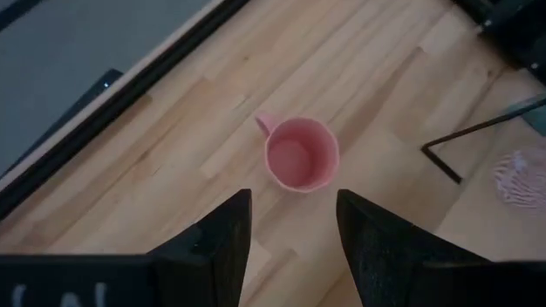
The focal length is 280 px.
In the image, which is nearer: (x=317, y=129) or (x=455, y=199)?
(x=317, y=129)

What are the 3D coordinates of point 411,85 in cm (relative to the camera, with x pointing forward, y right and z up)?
(46.9, 23.0, 11.3)

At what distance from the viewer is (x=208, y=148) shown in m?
0.406

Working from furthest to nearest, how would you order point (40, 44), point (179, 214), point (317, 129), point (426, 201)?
point (40, 44), point (426, 201), point (179, 214), point (317, 129)

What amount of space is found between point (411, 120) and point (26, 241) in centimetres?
57.4

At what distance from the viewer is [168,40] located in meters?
0.413

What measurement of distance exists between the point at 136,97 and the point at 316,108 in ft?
0.863

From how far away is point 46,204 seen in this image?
14.40 inches

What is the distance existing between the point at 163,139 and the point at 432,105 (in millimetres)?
430

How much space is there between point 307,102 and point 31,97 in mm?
1200

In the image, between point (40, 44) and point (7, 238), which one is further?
point (40, 44)

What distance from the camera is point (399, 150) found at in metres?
0.448

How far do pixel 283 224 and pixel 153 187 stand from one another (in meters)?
0.188

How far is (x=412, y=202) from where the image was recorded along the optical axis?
437mm

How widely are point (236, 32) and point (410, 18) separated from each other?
304 millimetres

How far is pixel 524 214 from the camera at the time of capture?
459 millimetres

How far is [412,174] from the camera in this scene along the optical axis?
44.4 cm

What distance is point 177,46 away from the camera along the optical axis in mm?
411

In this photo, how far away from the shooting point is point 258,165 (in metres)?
0.412

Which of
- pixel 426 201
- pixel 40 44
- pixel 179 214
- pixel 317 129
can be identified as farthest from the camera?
pixel 40 44

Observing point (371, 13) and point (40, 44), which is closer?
point (371, 13)

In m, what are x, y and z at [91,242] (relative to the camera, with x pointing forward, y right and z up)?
(0.366, -0.239, -0.117)

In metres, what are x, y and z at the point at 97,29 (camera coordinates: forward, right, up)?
(1.170, -0.733, 0.518)
